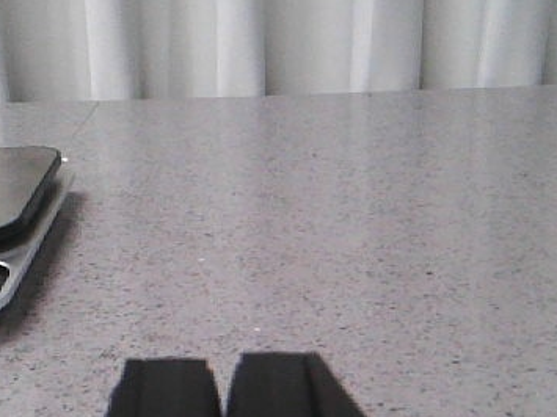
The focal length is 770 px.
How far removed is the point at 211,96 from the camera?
2.610ft

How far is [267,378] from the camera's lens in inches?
4.10

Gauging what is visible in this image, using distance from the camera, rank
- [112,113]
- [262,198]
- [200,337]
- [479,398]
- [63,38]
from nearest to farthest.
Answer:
[479,398]
[200,337]
[262,198]
[112,113]
[63,38]

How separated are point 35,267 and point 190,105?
0.38 m

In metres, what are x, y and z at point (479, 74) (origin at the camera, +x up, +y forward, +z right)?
(0.136, 0.808, 0.202)

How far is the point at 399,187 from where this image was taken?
52.7 centimetres

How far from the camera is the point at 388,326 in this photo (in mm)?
353

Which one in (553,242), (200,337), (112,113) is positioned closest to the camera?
(200,337)

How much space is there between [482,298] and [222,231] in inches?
6.02

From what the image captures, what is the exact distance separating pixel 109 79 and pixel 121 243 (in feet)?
1.26

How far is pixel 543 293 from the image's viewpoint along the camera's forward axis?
15.16 inches

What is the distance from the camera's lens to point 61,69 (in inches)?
31.10

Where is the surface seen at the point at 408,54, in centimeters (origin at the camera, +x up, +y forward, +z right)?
(15.6, 79.8, 13.0)

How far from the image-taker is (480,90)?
0.80 meters

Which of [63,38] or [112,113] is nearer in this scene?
[112,113]

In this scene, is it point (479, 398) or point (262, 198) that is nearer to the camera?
point (479, 398)

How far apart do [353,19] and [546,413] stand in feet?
1.81

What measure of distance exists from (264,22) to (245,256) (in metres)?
0.41

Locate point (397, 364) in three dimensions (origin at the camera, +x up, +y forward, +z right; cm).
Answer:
(-6.4, 32.4, 4.8)

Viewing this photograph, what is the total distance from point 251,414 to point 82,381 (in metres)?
0.23

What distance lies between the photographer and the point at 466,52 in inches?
31.66

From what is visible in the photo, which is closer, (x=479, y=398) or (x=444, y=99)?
(x=479, y=398)

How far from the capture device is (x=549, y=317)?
0.36 m
